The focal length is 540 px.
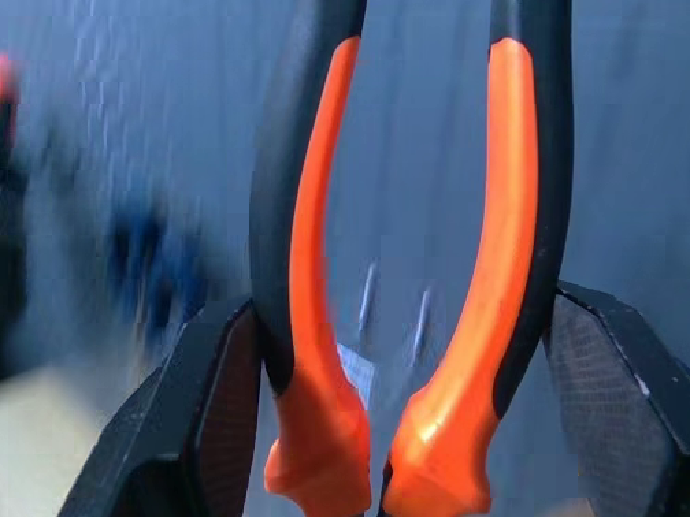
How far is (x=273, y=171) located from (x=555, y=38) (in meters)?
0.05

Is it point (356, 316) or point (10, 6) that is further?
point (10, 6)

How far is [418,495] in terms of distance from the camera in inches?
3.40

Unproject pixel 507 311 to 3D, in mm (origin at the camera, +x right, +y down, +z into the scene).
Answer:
(25, 8, 83)

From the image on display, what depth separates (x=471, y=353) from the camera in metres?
0.09

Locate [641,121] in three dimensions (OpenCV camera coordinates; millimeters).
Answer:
(76, -35, 136)

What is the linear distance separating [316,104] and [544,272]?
0.04 meters

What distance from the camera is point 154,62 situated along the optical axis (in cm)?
26.8

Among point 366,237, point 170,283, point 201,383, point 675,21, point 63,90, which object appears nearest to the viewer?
point 201,383

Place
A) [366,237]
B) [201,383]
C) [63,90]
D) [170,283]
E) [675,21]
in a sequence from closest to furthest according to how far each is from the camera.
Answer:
1. [201,383]
2. [675,21]
3. [366,237]
4. [170,283]
5. [63,90]

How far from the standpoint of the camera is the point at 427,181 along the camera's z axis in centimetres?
18.0

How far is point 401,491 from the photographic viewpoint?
0.284 ft

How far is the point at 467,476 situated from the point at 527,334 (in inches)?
0.98

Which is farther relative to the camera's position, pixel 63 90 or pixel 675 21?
pixel 63 90

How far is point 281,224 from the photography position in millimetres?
83

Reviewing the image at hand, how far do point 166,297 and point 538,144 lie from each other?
0.756 feet

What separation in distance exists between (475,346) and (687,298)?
8.8cm

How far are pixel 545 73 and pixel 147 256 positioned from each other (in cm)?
23.5

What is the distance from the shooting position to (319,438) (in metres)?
0.09

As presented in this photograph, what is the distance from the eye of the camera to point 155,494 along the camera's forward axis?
0.06 meters

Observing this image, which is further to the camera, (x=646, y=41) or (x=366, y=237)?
(x=366, y=237)

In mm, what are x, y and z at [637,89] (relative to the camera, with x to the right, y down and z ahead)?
(75, -43, 135)

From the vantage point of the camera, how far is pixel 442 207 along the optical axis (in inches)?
7.04
